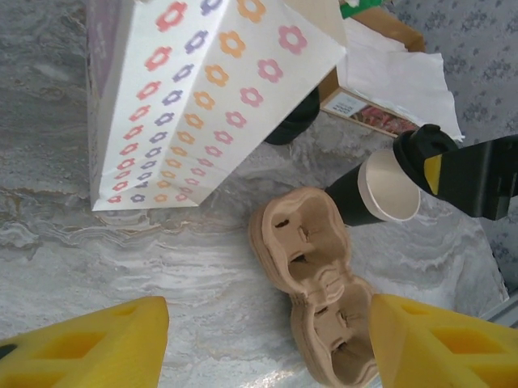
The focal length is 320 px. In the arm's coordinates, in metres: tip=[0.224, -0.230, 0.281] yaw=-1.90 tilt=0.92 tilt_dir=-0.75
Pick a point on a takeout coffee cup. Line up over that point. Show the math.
Takeout coffee cup: pixel (380, 190)
Spot straight below the gripper: (143, 315)
Offset right in the image ≈ 0.267 m
Offset up in the image ≈ 0.155 m
Image right, in the arm's axes = (cos(yaw), sin(yaw)) = (cos(-1.90), sin(-1.90)) = (-0.323, -0.946)
Image up, in the arm's axes = (-sin(yaw), cos(yaw)) = (0.946, -0.323)
Move = offset right * image right + offset up * image up = 0.267 * (-0.323, -0.946) + 0.155 * (0.946, -0.323) = (0.060, -0.303) m
New position = tip + move = (0.224, -0.230) + (0.060, -0.303) = (0.284, -0.533) m
Length of the move = sqrt(0.060^2 + (-0.303)^2) = 0.309 m
Lined up before moving (within 0.02 m)? 0.309 >= 0.02, so no
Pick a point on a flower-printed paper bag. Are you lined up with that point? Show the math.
Flower-printed paper bag: pixel (203, 97)
Spot straight below the gripper: (143, 315)
Offset right in the image ≈ -0.006 m, after correcting for the viewing angle (in raw pixels, the point is right of the landing spot)
Offset up in the image ≈ 0.127 m
Image right, in the arm's axes = (cos(yaw), sin(yaw)) = (cos(-1.90), sin(-1.90)) = (-0.323, -0.946)
Image up, in the arm's axes = (-sin(yaw), cos(yaw)) = (0.946, -0.323)
Move = offset right * image right + offset up * image up = -0.006 * (-0.323, -0.946) + 0.127 * (0.946, -0.323) = (0.122, -0.035) m
New position = tip + move = (0.224, -0.230) + (0.122, -0.035) = (0.346, -0.265) m
Length of the move = sqrt(0.122^2 + (-0.035)^2) = 0.127 m
Lined up (within 0.02 m)? 0.127 >= 0.02, so no
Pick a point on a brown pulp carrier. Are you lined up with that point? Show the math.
Brown pulp carrier: pixel (314, 274)
Spot straight below the gripper: (143, 315)
Offset right in the image ≈ 0.159 m
Offset up in the image ≈ 0.042 m
Image right, in the arm's axes = (cos(yaw), sin(yaw)) = (cos(-1.90), sin(-1.90)) = (-0.323, -0.946)
Image up, in the arm's axes = (-sin(yaw), cos(yaw)) = (0.946, -0.323)
Move = offset right * image right + offset up * image up = 0.159 * (-0.323, -0.946) + 0.042 * (0.946, -0.323) = (-0.012, -0.164) m
New position = tip + move = (0.224, -0.230) + (-0.012, -0.164) = (0.212, -0.394) m
Length of the move = sqrt((-0.012)^2 + (-0.164)^2) = 0.164 m
Lined up (within 0.02 m)? 0.164 >= 0.02, so no
